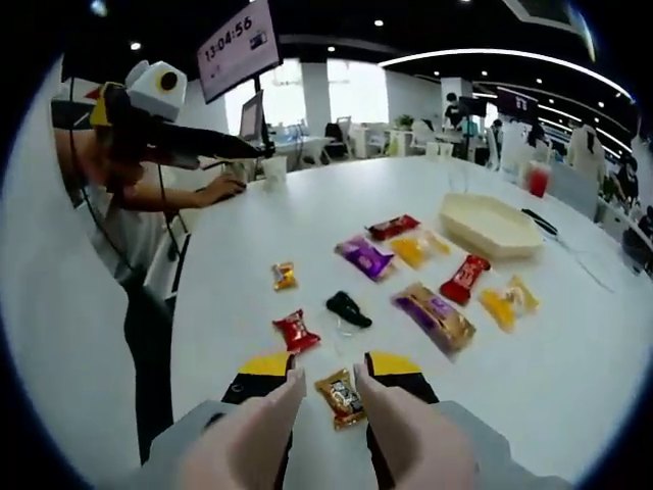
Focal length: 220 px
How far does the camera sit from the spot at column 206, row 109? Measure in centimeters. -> 303.1 cm
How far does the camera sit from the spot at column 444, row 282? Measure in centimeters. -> 22.4 cm
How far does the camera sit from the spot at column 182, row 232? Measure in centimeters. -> 60.5 cm
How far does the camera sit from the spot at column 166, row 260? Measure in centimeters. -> 43.0 cm
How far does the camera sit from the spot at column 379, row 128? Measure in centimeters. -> 402.5 cm
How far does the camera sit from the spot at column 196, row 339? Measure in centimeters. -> 18.1 cm
